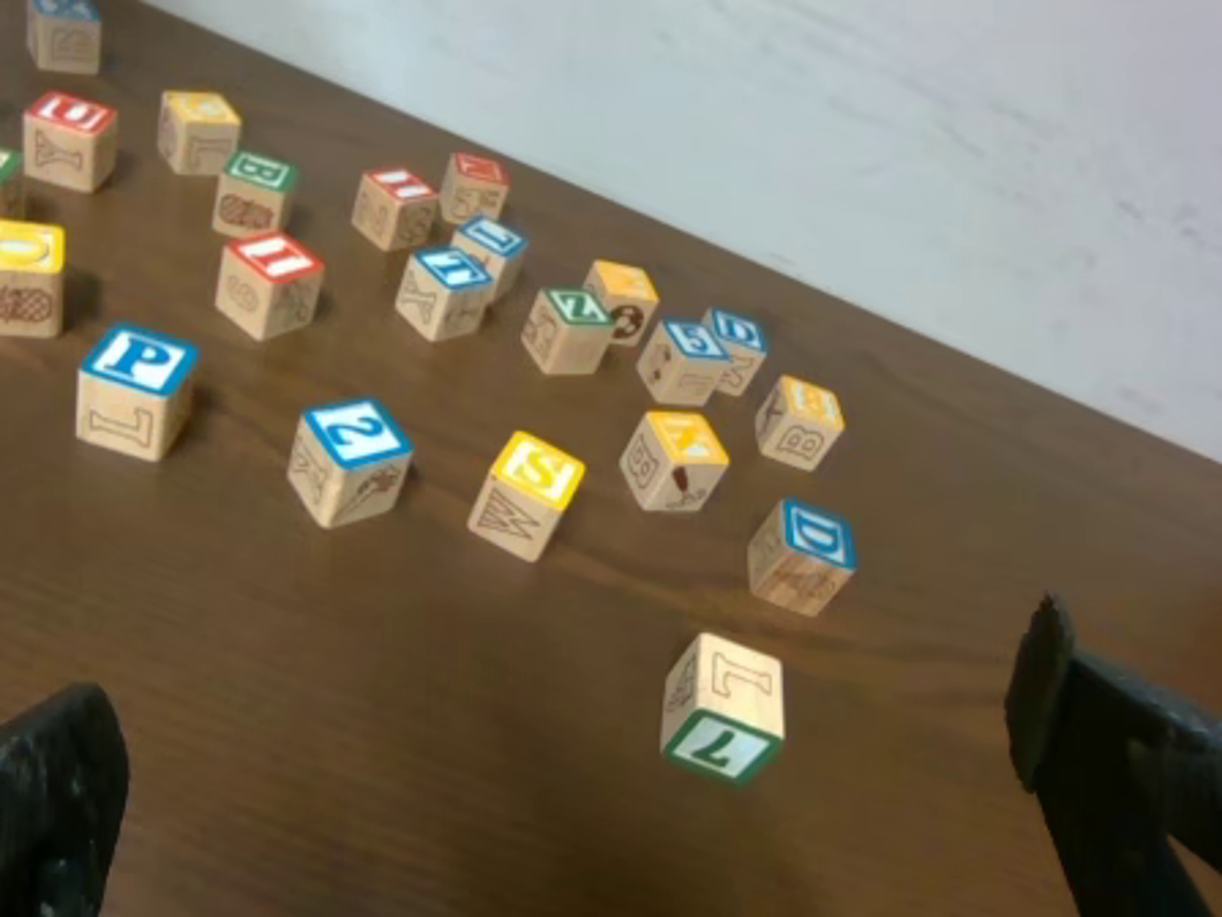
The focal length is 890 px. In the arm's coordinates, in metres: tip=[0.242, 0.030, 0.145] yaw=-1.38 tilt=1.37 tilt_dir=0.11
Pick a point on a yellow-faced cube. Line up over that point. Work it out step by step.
Yellow-faced cube: at (535, 476)
Spot straight below the gripper: below the picture
Gap right in the picture ≈ 0.037 m
Gap up in the picture ≈ 0.189 m
Picture right, in the arm's axes = (cos(yaw), sin(yaw)) = (cos(-1.38), sin(-1.38)) = (0.190, -0.982)
Picture up, in the arm's axes = (-sin(yaw), cos(yaw)) = (0.982, 0.190)
Move = gap right × picture right + gap up × picture up = 0.037 × (0.190, -0.982) + 0.189 × (0.982, 0.190) = (0.193, 0.000) m
Goal = tip + move = (0.242, 0.030) + (0.193, 0.000) = (0.435, 0.030) m
Length of the move = √(0.193² + 0.000²) = 0.193 m
Lined up already (within 0.02 m)? 0.193 ≥ 0.02, so no
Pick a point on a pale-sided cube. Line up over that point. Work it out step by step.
Pale-sided cube: at (353, 448)
Spot straight below the gripper: below the picture
Gap right in the picture ≈ -0.028 m
Gap up in the picture ≈ 0.177 m
Picture right, in the arm's axes = (cos(yaw), sin(yaw)) = (cos(-1.38), sin(-1.38)) = (0.190, -0.982)
Picture up, in the arm's axes = (-sin(yaw), cos(yaw)) = (0.982, 0.190)
Move = gap right × picture right + gap up × picture up = -0.028 × (0.190, -0.982) + 0.177 × (0.982, 0.190) = (0.168, 0.061) m
Goal = tip + move = (0.242, 0.030) + (0.168, 0.061) = (0.410, 0.091) m
Length of the move = √(0.168² + 0.061²) = 0.179 m
Lined up already (within 0.02 m)? 0.179 ≥ 0.02, so no
